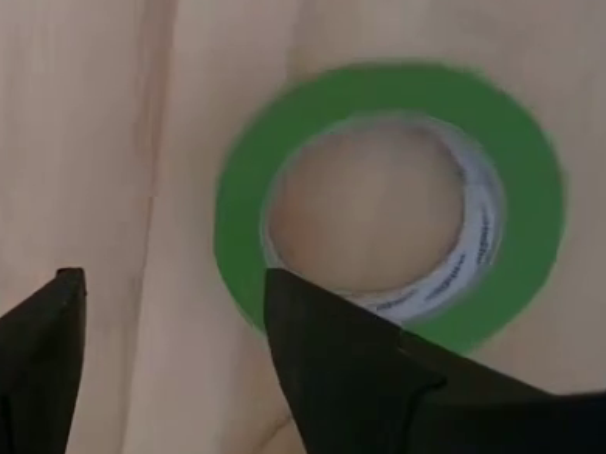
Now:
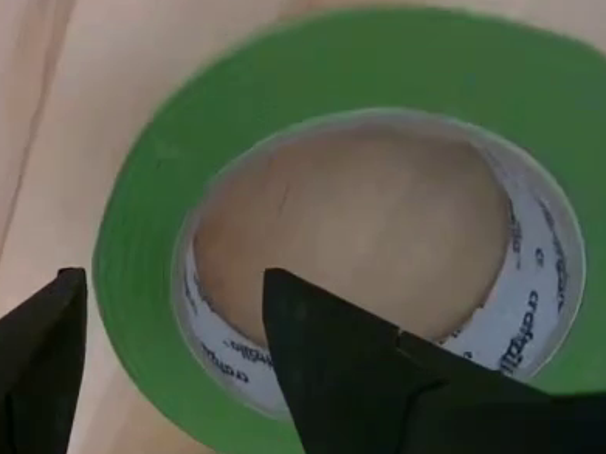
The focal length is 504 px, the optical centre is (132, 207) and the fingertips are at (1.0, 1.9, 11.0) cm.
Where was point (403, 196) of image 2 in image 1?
[391, 176]
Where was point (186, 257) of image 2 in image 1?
[269, 234]
